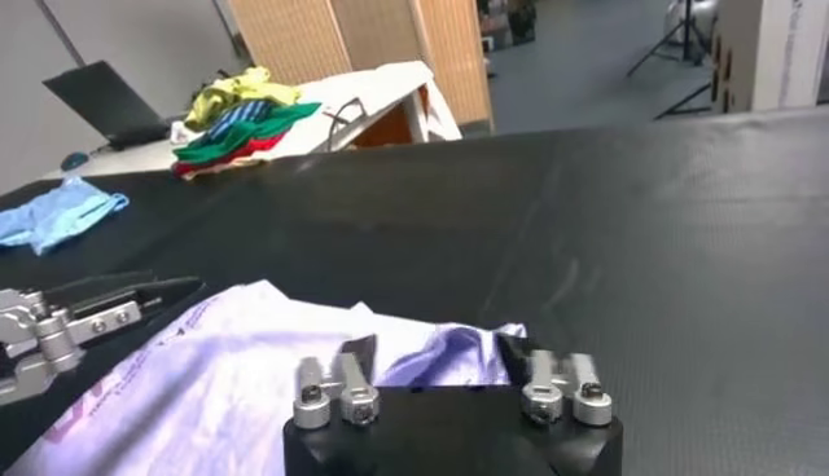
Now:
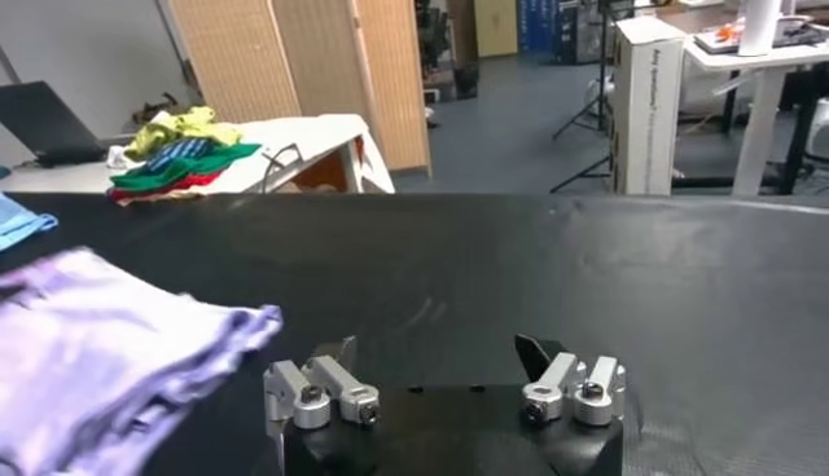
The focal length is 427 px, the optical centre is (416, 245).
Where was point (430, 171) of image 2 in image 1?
[492, 124]
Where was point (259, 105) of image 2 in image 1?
[311, 70]
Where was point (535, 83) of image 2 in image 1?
[601, 17]
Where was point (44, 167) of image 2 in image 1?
[116, 150]
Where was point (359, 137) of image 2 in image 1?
[423, 87]
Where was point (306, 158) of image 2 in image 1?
[370, 113]
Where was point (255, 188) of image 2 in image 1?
[321, 148]
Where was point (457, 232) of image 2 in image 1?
[587, 174]
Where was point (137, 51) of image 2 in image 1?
[190, 30]
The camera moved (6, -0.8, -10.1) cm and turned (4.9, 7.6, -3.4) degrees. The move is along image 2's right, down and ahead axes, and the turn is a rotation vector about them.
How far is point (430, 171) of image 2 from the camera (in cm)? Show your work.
Match in image 1: (492, 124)
Lens distortion: small
Corrected for the turn = (492, 124) rotated by (-4.9, -7.6, 3.4) degrees = (439, 167)
Disparity in x = 439 - 430 = 9 px, too small to triangulate
Depth by eye ~ 301.2 cm
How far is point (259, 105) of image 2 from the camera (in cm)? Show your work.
Match in image 1: (311, 70)
Lens distortion: small
Corrected for the turn = (311, 70) rotated by (-4.9, -7.6, 3.4) degrees = (263, 98)
Disparity in y = 98 - 105 = -7 px, too small to triangulate
Depth by eye ~ 238.1 cm
